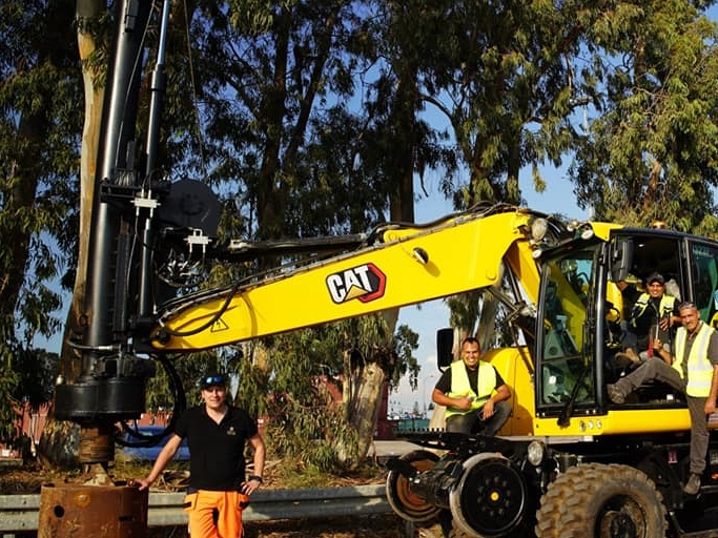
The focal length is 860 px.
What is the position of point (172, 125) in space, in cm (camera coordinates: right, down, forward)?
(-300, -232, 1409)

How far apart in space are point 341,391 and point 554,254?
26.6 ft

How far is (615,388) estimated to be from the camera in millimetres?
7082

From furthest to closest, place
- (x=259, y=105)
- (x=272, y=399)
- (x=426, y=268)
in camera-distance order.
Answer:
1. (x=259, y=105)
2. (x=272, y=399)
3. (x=426, y=268)

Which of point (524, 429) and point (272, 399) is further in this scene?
point (272, 399)

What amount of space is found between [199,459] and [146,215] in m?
1.78

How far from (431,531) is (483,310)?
768 cm

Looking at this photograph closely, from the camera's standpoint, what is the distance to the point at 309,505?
326 inches

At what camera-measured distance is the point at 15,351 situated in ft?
41.7

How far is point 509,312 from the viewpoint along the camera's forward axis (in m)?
8.16

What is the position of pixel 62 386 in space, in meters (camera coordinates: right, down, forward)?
(-2.01, 0.80, 5.96)

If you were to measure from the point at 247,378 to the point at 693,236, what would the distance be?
24.1ft

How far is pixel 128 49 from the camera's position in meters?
6.69

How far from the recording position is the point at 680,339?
761cm

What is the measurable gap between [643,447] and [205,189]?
4.32m

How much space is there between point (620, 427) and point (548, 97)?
462 inches

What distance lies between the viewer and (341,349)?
1460 cm

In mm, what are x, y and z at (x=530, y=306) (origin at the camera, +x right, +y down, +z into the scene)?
(1578, 344, 7858)

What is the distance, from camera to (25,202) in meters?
13.9

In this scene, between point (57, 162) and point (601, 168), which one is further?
point (601, 168)

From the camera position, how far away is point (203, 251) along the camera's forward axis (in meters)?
6.48

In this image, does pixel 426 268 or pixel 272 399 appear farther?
pixel 272 399

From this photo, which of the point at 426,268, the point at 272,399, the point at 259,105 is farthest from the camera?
the point at 259,105
